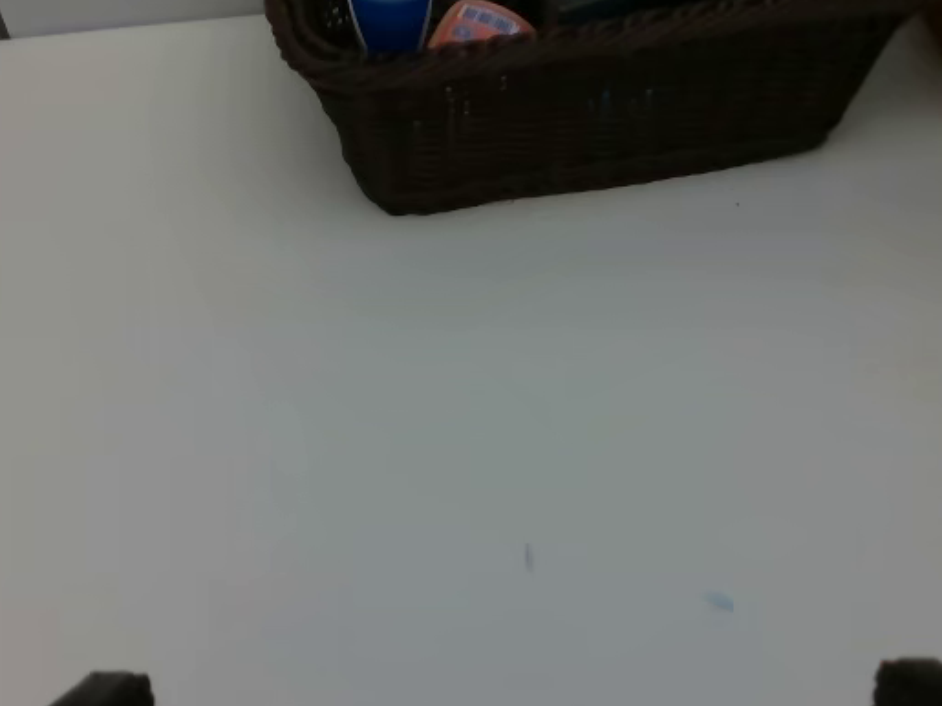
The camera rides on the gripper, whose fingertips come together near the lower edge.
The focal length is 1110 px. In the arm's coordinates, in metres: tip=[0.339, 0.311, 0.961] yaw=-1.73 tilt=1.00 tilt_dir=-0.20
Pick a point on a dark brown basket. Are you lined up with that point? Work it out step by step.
Dark brown basket: at (739, 79)
Spot straight below the gripper: below the image
Gap right in the image ≈ 0.116 m
Gap up in the image ≈ 0.336 m
Image right, in the arm's axes = (cos(yaw), sin(yaw)) = (cos(-1.73), sin(-1.73)) = (-0.159, -0.987)
Image up, in the arm's axes = (-sin(yaw), cos(yaw)) = (0.987, -0.159)
Move = gap right · image right + gap up · image up = 0.116 · (-0.159, -0.987) + 0.336 · (0.987, -0.159) = (0.313, -0.168) m
Goal = tip + move = (0.339, 0.311) + (0.313, -0.168) = (0.652, 0.143) m
Length of the move = √(0.313² + (-0.168)²) = 0.355 m
Lined up (within 0.02 m)? 0.355 ≥ 0.02, so no
